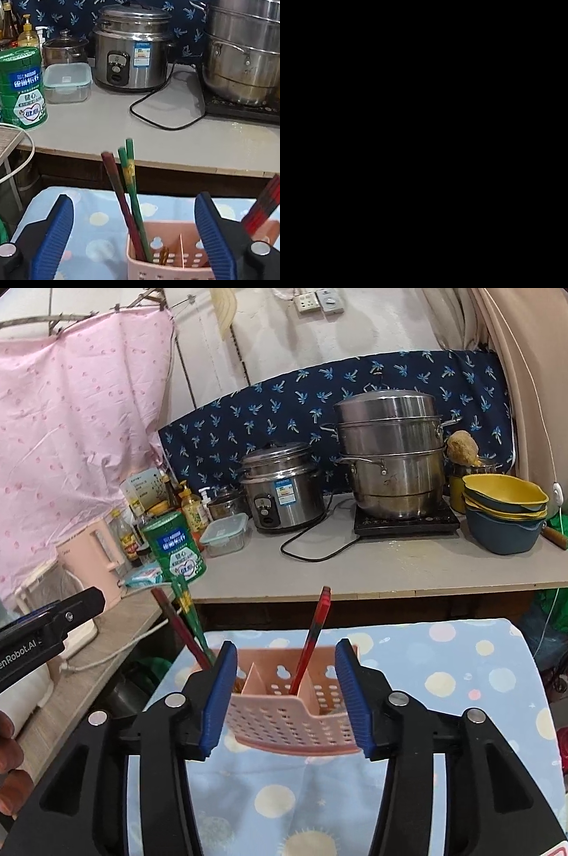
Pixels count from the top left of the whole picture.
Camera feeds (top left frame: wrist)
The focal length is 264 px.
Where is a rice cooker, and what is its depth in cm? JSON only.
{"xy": [132, 52], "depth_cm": 74.7}
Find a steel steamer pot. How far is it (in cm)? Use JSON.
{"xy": [252, 43], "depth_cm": 60.9}
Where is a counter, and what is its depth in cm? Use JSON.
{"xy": [218, 142], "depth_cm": 63.1}
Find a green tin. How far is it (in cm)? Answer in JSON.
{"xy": [21, 86], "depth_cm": 57.3}
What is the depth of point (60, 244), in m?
0.10
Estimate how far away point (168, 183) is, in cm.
63.7
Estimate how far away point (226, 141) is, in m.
0.63
